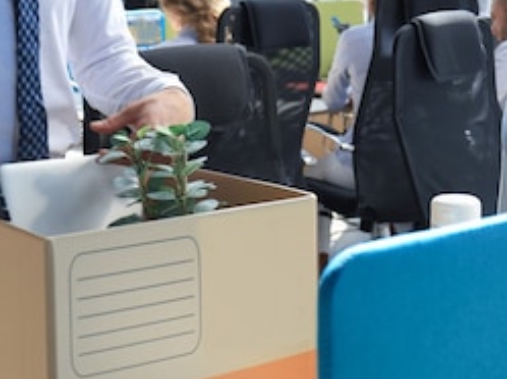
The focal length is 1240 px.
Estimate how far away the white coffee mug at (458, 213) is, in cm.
141.7
